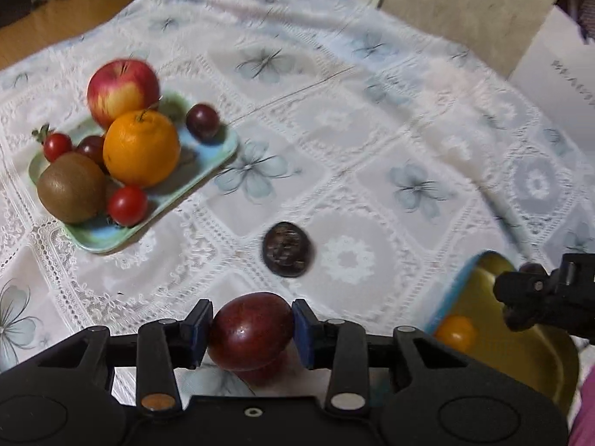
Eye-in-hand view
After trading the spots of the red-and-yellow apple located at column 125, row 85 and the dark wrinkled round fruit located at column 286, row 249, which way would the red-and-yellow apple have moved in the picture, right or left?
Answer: right
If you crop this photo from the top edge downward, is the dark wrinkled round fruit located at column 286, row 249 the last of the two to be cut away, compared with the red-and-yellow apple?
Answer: yes
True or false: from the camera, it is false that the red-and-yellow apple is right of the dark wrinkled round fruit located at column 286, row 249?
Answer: true
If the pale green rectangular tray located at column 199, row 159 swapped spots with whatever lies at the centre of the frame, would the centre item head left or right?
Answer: left
